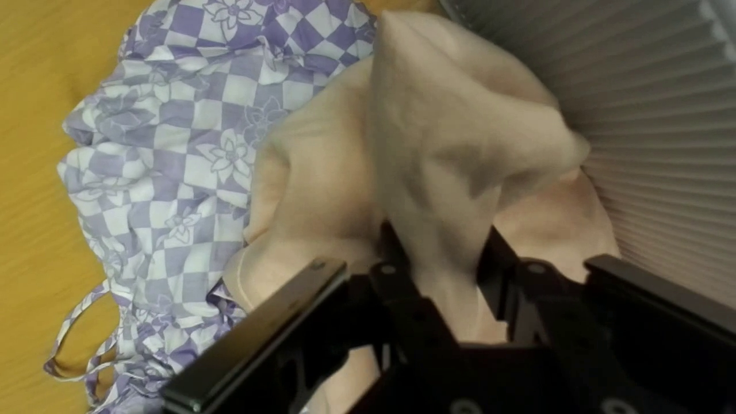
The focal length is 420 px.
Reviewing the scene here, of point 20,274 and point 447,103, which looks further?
point 20,274

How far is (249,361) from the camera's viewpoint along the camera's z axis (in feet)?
0.28

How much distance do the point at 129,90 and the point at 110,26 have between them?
9.1cm

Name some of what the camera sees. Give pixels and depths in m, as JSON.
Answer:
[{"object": "peach shirt", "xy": [321, 190], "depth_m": 0.173}]

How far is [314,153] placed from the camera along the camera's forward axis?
6.81 inches

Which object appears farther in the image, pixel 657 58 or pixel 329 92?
pixel 329 92

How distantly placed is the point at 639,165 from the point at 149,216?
0.749 feet

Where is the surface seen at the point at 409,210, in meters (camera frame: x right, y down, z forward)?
(0.015, 0.001, 0.147)

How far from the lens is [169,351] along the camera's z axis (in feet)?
0.78

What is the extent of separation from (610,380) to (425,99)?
9.2 cm

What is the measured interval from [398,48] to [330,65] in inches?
3.45

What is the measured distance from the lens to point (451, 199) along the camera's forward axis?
141 millimetres

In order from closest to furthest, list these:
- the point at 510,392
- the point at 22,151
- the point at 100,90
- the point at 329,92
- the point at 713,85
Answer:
the point at 510,392 < the point at 713,85 < the point at 329,92 < the point at 100,90 < the point at 22,151

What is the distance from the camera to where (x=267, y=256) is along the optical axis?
0.604ft

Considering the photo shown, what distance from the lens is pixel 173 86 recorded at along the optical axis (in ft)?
0.68

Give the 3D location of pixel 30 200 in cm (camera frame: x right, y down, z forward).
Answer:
(-22.9, -0.5, 28.8)

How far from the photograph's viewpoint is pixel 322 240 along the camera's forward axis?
17.5 cm

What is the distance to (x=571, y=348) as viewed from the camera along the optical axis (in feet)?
0.29
